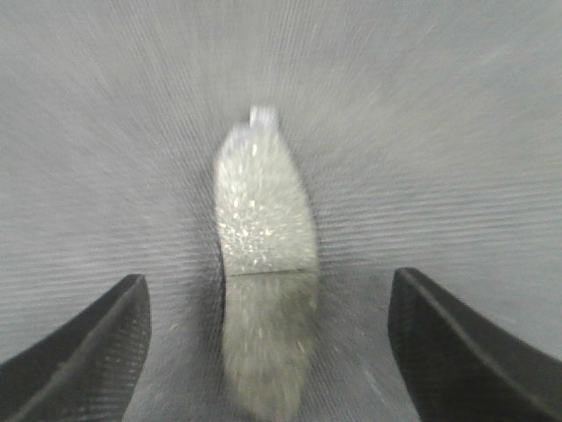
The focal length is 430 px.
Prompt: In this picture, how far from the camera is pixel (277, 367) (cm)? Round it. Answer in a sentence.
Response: Pixel (277, 367) lies at roughly 16 centimetres from the camera.

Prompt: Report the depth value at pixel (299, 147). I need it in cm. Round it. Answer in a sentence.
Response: The distance from the camera to pixel (299, 147) is 16 centimetres.

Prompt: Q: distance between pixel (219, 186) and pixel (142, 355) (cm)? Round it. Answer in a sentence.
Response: The direct distance between pixel (219, 186) and pixel (142, 355) works out to 6 centimetres.

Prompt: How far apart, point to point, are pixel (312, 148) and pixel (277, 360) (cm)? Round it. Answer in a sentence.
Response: The Euclidean distance from pixel (312, 148) to pixel (277, 360) measures 8 centimetres.

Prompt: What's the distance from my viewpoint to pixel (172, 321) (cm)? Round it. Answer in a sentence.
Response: From the lens, pixel (172, 321) is about 16 centimetres away.

